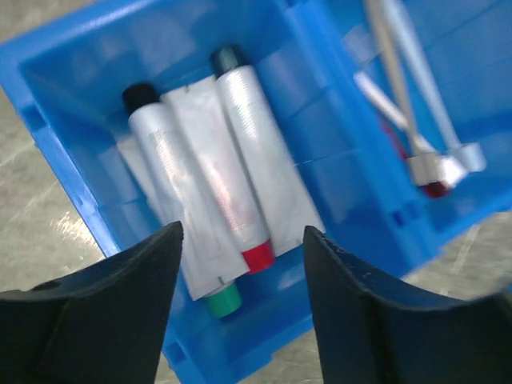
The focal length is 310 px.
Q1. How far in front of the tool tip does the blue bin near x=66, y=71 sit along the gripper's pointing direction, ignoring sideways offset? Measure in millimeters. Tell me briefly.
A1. Something like 78 millimetres.

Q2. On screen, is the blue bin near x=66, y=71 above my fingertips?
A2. Yes.

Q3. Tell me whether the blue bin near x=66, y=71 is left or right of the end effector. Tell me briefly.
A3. My answer: left.

